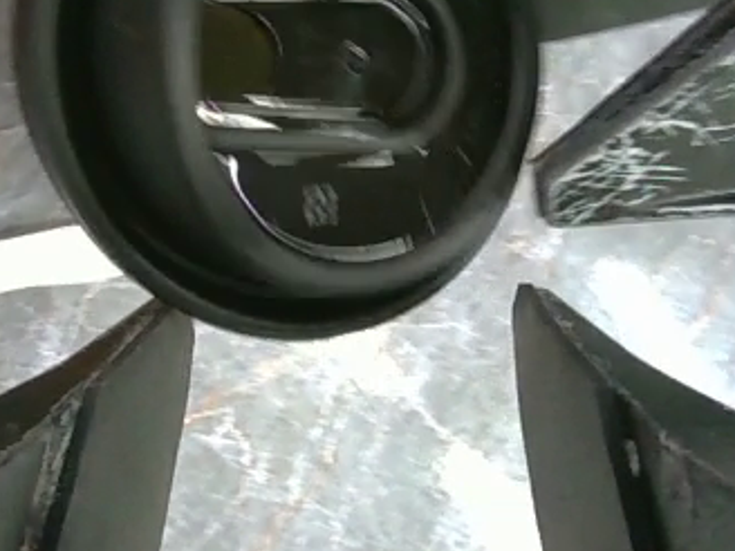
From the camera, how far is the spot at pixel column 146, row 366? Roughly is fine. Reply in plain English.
From the viewpoint of this photo, the spot at pixel column 146, row 366 is 12cm away.

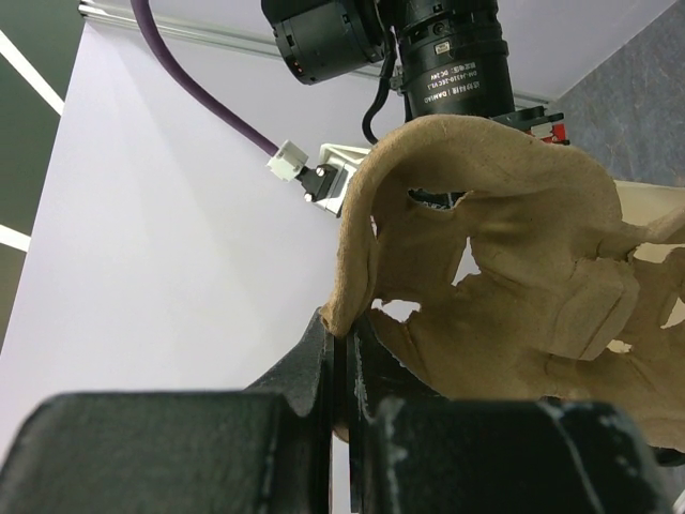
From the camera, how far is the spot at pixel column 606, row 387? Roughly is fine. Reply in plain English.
From the viewpoint of this photo, the spot at pixel column 606, row 387 is 16cm away.

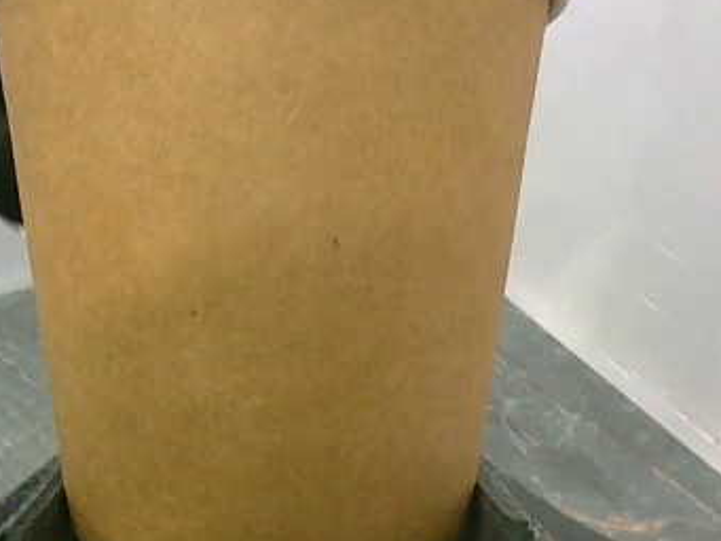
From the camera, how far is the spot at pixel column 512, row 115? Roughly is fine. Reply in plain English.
From the viewpoint of this photo, the spot at pixel column 512, row 115 is 11cm away.

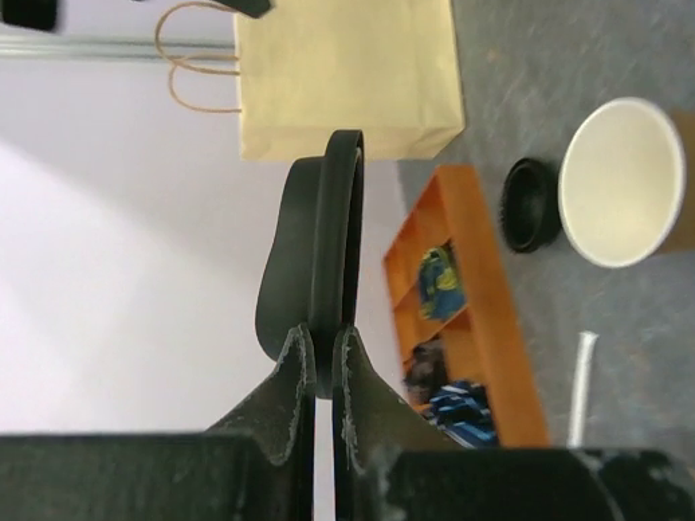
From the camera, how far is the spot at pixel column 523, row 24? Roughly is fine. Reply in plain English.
From the viewpoint of this photo, the spot at pixel column 523, row 24 is 52cm away.

